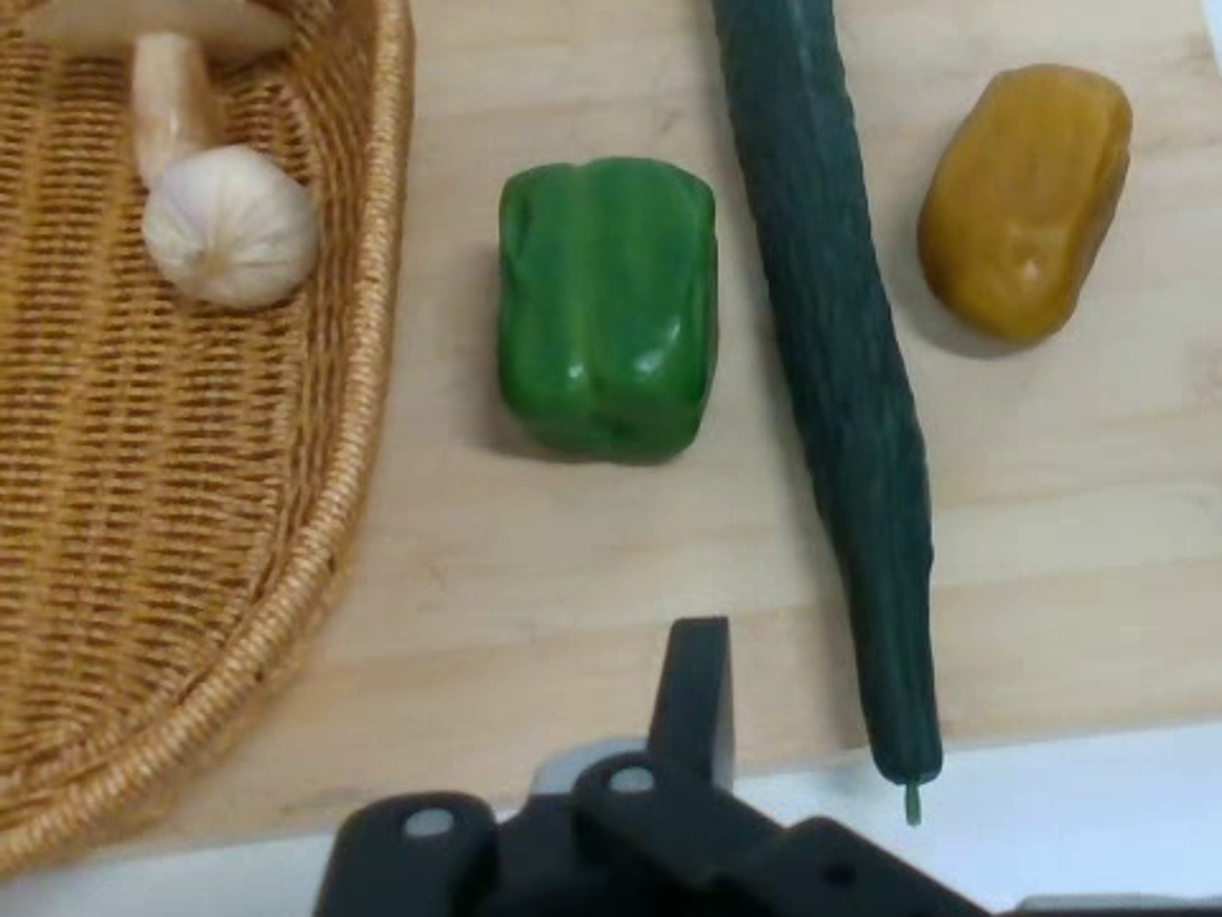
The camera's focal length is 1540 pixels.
Distance of the yellow pepper from the lens? In inches, please. Digits only. Answer: 18.0
Can the hand, opened 4 inches, get around the yellow pepper? Answer: Yes
Figure out the length of the yellow pepper. In inches, please. Digits only. Answer: 3.4
